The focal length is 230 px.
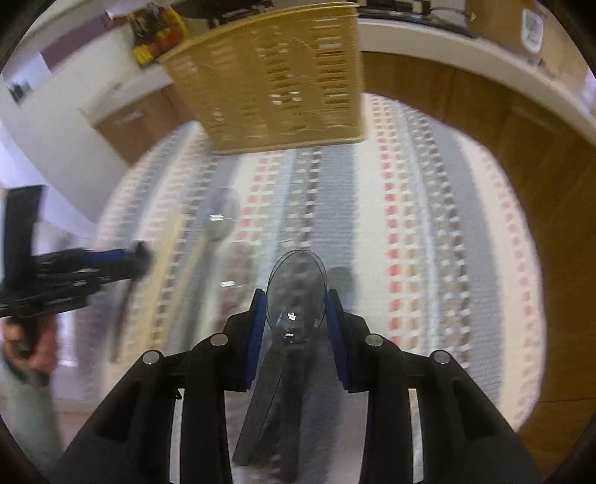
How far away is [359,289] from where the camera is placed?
0.15 metres

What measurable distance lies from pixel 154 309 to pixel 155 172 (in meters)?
0.21

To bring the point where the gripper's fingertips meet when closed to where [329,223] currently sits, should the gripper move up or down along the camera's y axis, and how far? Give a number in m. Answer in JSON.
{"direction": "up", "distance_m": 0.052}

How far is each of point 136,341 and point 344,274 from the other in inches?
8.00

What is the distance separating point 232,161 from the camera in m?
0.25

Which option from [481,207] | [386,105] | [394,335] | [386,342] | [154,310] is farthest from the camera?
[386,105]

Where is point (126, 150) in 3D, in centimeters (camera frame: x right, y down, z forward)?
(-61.0, -32.8, 60.6)

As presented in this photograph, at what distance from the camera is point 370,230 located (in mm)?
171

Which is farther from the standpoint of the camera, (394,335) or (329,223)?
(329,223)

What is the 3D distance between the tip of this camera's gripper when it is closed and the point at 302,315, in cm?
2.4

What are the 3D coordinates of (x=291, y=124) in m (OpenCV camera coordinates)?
(-0.006, -0.118, 0.208)

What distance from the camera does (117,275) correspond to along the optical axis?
167 millimetres

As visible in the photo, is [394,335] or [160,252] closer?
[394,335]

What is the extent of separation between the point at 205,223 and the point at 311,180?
10.9 centimetres

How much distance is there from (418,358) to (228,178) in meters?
0.23

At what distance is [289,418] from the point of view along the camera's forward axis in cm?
11.9

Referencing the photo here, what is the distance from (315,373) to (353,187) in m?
0.15

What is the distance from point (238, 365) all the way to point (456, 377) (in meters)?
0.08

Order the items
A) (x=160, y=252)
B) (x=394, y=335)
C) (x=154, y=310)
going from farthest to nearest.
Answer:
(x=160, y=252), (x=154, y=310), (x=394, y=335)

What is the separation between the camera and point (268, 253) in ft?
0.59

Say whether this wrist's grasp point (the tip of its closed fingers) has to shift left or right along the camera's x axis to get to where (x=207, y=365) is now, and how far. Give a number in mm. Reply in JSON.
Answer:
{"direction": "left", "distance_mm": 31}

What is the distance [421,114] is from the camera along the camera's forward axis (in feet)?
0.72

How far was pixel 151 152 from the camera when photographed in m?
0.32

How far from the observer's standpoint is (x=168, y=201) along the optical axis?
242 millimetres

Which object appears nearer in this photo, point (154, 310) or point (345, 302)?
point (345, 302)

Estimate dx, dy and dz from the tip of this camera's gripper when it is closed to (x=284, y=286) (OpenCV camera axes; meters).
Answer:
(-0.010, -0.005, 0.033)

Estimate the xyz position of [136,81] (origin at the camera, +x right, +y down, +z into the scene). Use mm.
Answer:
(-385, -385, 343)
